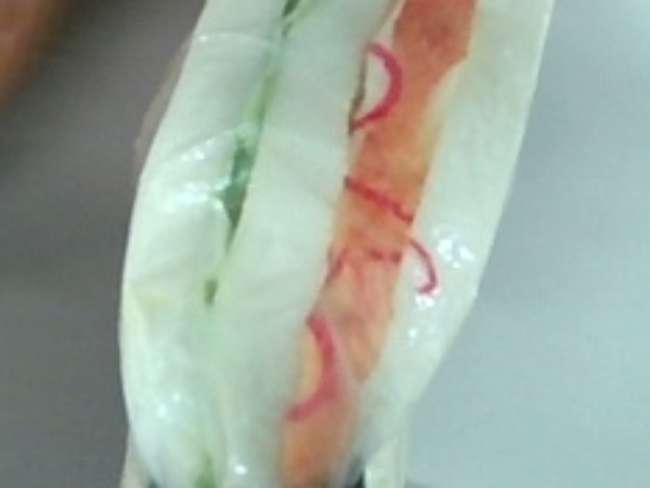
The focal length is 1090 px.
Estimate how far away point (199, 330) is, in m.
0.134
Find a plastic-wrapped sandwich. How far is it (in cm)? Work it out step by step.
Pixel: (338, 132)
Edge pixels: (135, 211), (460, 319)
Apparent span = sqrt((460 - 135)^2 + (319 - 211)^2) = 342 px
True span: about 4.5 cm
Depth = focal length * true span / apparent span = 1090 * 4.5 / 342 = 14.3 cm
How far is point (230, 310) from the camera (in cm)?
13.5
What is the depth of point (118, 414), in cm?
34.7
